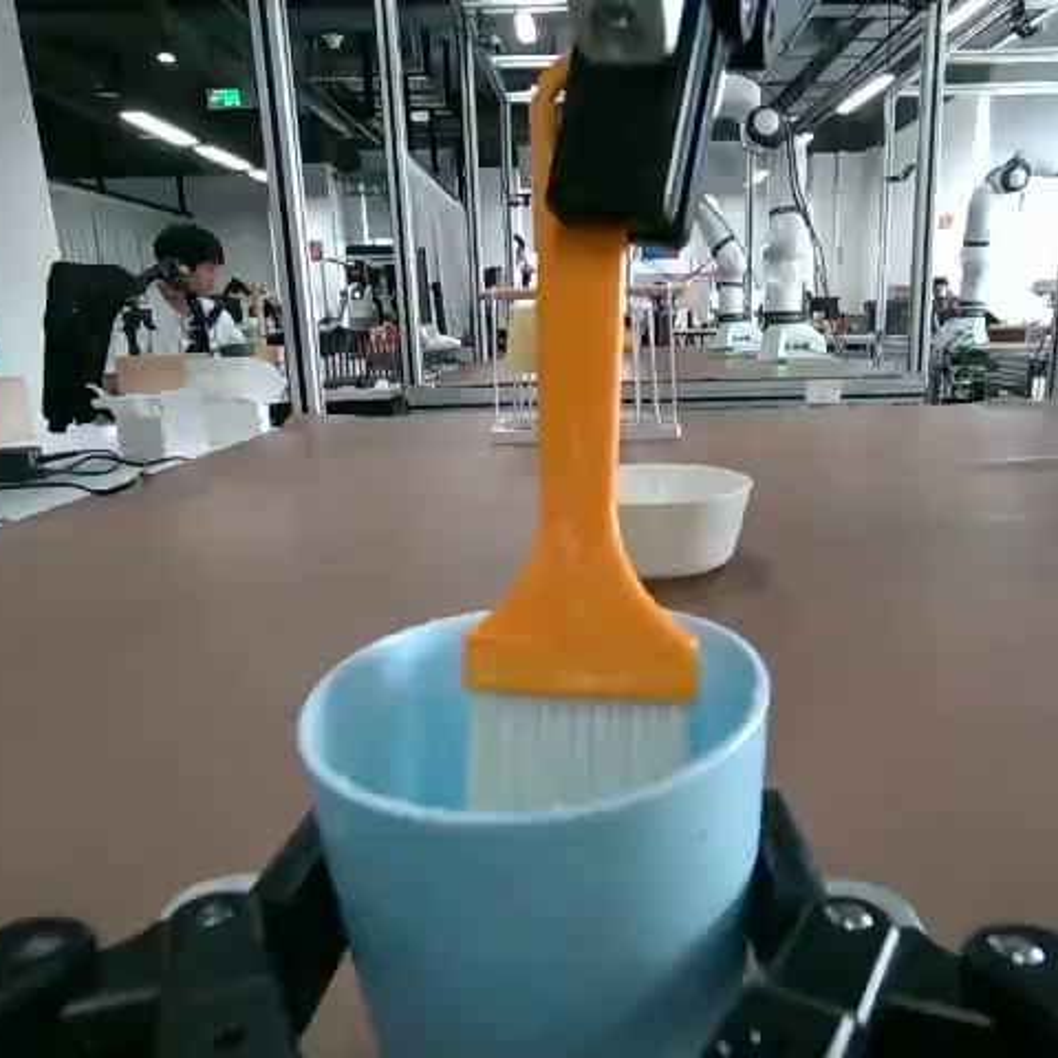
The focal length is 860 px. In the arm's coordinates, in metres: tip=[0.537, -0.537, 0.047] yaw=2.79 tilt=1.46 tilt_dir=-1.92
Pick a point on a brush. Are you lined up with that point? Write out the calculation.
Brush: at (574, 554)
Going straight down, the gripper lands at: (560, 818)
Gap right in the picture ≈ 0.006 m
Gap up in the picture ≈ -0.014 m (measured parallel to the ground, though from here the point appears above the landing spot)
Picture right, in the arm's axes = (cos(yaw), sin(yaw)) = (cos(2.79), sin(2.79)) = (-0.939, 0.344)
Picture up, in the arm's axes = (-sin(yaw), cos(yaw)) = (-0.344, -0.939)
Move = gap right · picture right + gap up · picture up = 0.006 · (-0.939, 0.344) + (-0.014) · (-0.344, -0.939) = (-0.001, 0.015) m
New position = tip + move = (0.537, -0.537) + (-0.001, 0.015) = (0.536, -0.522) m
Distance to move = √((-0.001)² + 0.015²) = 0.015 m
Lined up (within 0.02 m)? 0.015 < 0.02, so yes
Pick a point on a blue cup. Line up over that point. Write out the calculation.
Blue cup: at (534, 873)
Going straight down, the gripper lands at: (560, 818)
Gap right in the picture ≈ 0.002 m
Gap up in the picture ≈ -0.051 m
Picture right, in the arm's axes = (cos(yaw), sin(yaw)) = (cos(2.79), sin(2.79)) = (-0.939, 0.344)
Picture up, in the arm's axes = (-sin(yaw), cos(yaw)) = (-0.344, -0.939)
Move = gap right · picture right + gap up · picture up = 0.002 · (-0.939, 0.344) + (-0.051) · (-0.344, -0.939) = (0.016, 0.049) m
New position = tip + move = (0.537, -0.537) + (0.016, 0.049) = (0.553, -0.488) m
Distance to move = √(0.016² + 0.049²) = 0.052 m
Already lined up (within 0.02 m)? 0.052 ≥ 0.02, so no
